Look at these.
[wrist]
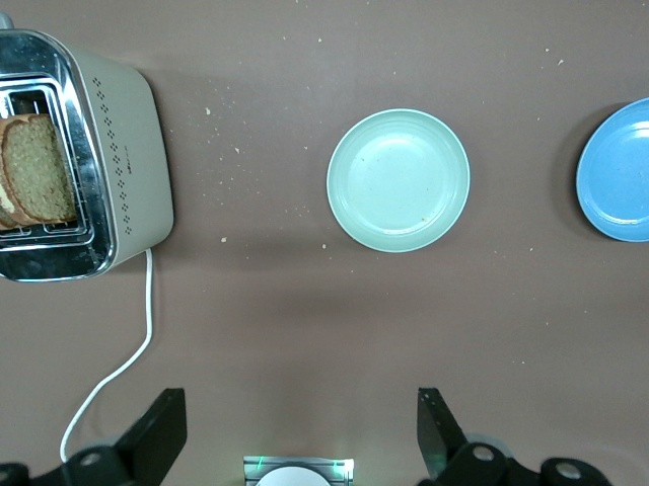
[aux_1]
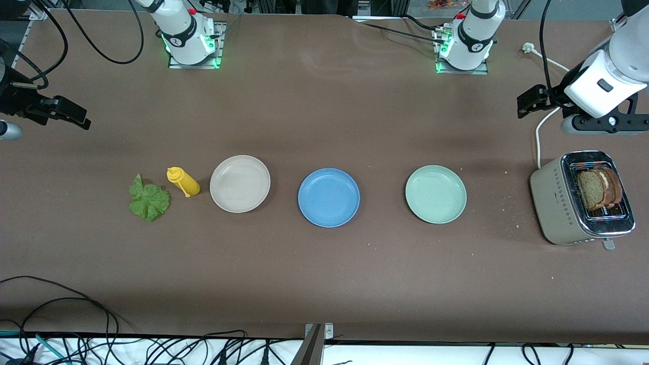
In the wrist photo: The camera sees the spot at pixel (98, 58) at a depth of 43 cm.
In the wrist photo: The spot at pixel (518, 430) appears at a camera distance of 67 cm.
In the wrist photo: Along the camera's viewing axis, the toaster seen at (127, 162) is 45 cm out.
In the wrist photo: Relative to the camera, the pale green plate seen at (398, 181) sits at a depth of 56 cm.
